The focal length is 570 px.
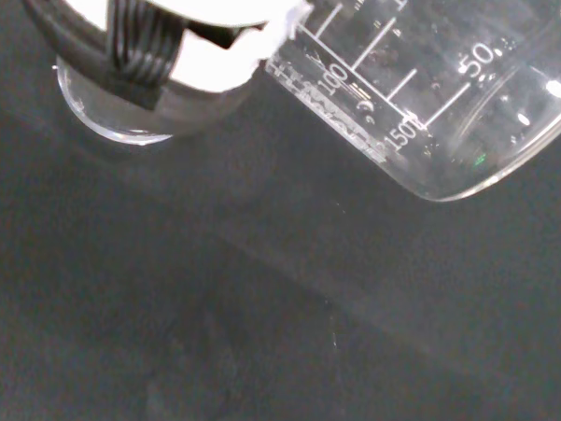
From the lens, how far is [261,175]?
0.907ft

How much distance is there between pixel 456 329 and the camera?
0.976ft

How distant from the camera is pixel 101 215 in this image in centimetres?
24.5

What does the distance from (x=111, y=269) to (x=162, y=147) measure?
6.0cm

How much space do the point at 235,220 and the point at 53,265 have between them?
0.264ft

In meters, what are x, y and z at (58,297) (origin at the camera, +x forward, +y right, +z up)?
(0.231, -0.089, -0.035)

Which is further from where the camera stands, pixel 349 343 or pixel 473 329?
pixel 473 329

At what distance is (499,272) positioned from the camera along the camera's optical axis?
316mm

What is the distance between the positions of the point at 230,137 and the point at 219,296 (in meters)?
0.076

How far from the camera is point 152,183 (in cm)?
25.6

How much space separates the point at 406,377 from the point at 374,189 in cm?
9.6

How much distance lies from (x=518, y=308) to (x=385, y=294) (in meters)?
0.084

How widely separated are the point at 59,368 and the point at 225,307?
0.234 ft

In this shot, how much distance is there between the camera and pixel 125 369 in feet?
0.770

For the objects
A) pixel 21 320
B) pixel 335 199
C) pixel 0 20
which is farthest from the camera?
pixel 335 199

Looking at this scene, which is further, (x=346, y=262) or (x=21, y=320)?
(x=346, y=262)

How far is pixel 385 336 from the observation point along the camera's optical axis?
282 mm

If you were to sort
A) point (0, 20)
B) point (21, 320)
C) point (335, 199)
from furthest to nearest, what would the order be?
point (335, 199) > point (0, 20) > point (21, 320)

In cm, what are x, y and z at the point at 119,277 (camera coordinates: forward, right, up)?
(24.2, -6.8, -2.8)

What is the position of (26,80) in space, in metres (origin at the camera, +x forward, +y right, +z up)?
(0.246, -0.108, 0.055)

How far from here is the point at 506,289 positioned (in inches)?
12.41

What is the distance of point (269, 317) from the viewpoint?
0.262 meters

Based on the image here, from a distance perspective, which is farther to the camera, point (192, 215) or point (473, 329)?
point (473, 329)
